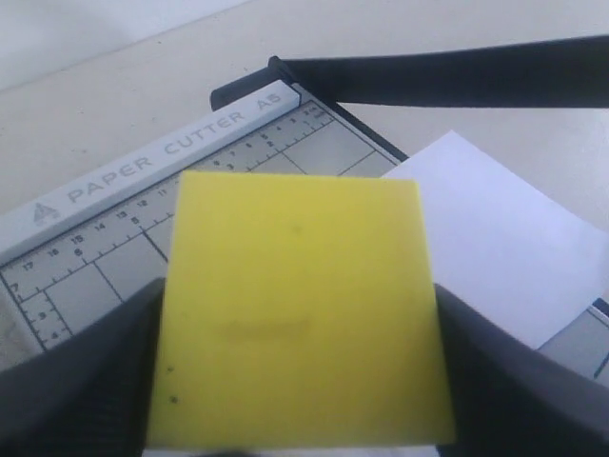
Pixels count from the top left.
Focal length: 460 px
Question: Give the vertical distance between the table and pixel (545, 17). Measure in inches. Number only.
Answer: 0.0

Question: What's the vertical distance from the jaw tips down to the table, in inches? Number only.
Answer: 3.7

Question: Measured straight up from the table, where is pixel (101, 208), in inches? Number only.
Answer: 1.6

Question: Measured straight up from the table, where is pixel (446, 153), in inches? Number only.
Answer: 1.5

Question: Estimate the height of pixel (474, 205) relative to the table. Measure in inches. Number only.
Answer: 1.5

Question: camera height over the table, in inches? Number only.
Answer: 8.1

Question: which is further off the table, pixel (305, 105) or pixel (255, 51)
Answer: pixel (305, 105)

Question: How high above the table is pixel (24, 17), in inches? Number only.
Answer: 1.6

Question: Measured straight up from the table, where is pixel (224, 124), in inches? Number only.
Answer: 1.8

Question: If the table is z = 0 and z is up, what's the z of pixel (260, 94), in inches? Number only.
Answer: 1.8

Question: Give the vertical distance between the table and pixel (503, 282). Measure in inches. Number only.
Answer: 1.6

